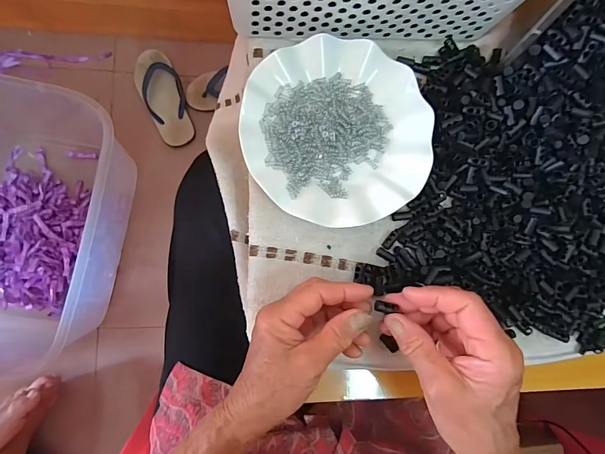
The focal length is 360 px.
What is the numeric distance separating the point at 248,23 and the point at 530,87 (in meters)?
0.274

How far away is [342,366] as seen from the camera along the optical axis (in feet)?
1.116

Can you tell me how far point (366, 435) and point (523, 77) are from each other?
40.2 cm

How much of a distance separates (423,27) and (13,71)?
866mm

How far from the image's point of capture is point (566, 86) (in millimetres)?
334

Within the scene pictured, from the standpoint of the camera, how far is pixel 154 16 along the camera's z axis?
0.783 meters

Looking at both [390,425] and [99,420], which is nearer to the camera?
[390,425]

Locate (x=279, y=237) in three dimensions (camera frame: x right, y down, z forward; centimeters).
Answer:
(-2.3, 1.0, 34.4)

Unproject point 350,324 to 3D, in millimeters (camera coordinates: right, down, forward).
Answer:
(37, 77, 281)

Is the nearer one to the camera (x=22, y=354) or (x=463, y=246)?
(x=463, y=246)

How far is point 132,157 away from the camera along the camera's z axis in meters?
0.785

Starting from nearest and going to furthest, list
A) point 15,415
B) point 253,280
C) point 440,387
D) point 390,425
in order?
point 440,387
point 253,280
point 390,425
point 15,415

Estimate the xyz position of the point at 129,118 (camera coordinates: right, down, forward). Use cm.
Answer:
(-40.1, -25.1, 80.6)

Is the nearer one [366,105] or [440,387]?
[440,387]

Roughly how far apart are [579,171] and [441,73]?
0.544 feet

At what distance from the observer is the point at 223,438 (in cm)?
25.7

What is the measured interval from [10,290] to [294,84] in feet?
2.489

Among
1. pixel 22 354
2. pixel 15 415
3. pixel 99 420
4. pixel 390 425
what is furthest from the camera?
pixel 22 354

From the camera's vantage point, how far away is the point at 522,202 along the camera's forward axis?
0.362 m

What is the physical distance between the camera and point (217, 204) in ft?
1.304

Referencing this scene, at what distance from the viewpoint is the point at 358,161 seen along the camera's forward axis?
1.184ft

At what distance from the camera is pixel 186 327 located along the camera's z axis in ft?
1.315

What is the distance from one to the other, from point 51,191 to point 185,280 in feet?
1.813
